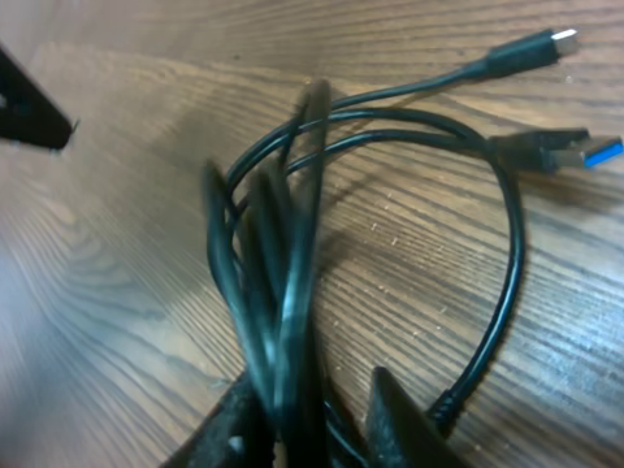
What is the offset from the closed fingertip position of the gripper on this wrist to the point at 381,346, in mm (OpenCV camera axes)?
(24, 10, 69)

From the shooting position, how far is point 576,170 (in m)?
0.139

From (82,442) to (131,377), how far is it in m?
0.059

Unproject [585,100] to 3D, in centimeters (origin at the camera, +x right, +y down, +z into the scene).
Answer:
(9.6, -4.7, 14.4)

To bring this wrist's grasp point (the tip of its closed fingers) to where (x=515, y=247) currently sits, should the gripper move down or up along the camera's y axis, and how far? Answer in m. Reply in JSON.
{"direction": "up", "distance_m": 0.030}

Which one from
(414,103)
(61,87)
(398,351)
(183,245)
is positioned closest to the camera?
(398,351)

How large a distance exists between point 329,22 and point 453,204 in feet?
0.477

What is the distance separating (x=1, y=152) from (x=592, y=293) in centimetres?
72.6

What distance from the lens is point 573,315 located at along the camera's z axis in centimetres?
12.7

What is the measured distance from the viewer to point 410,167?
0.181 metres

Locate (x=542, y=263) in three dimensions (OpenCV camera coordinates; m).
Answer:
(0.077, 0.010, 0.137)

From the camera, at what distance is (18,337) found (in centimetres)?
38.1

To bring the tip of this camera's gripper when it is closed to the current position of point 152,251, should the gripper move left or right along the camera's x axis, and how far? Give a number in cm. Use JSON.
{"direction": "left", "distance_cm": 11.0}

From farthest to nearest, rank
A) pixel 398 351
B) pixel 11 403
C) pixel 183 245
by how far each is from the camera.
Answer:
pixel 11 403 > pixel 183 245 > pixel 398 351

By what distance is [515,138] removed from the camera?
15.2cm

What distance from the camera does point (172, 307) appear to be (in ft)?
0.838

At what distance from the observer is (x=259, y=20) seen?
294mm

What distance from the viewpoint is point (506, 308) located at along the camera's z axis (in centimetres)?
13.9

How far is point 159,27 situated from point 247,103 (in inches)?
7.76

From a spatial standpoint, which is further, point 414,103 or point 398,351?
point 414,103

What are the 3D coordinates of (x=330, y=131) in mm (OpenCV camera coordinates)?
(10, -53, 217)

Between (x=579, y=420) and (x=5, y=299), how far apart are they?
49.2 centimetres

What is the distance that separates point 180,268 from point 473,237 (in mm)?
179

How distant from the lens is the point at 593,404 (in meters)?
0.118

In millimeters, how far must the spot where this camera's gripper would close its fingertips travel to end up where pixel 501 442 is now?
73

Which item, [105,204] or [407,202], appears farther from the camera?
[105,204]
